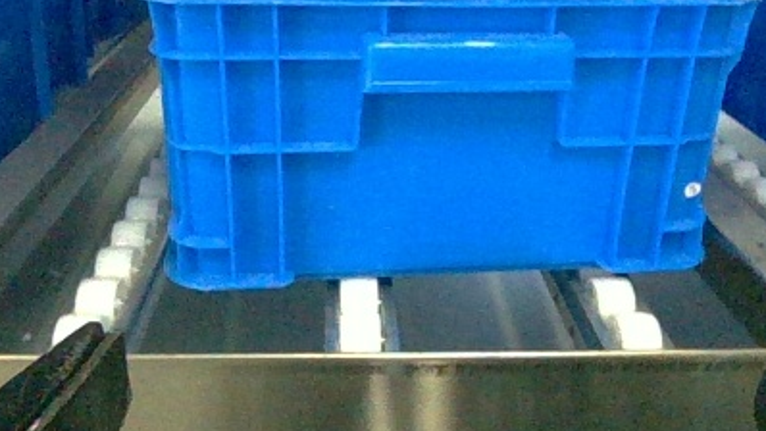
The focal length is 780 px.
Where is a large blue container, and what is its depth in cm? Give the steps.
Position in the image: (399, 95)
Opposite edges: (164, 105), (720, 96)
Size in the image = √((720 − 164)² + (105 − 96)²) = 556 px
True size ≈ 29.3 cm
Distance = focal length × true size ÷ size in the image = 780 × 29.3 ÷ 556 = 41.1 cm
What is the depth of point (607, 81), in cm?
40.1
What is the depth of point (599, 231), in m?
0.443
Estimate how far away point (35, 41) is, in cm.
62.9
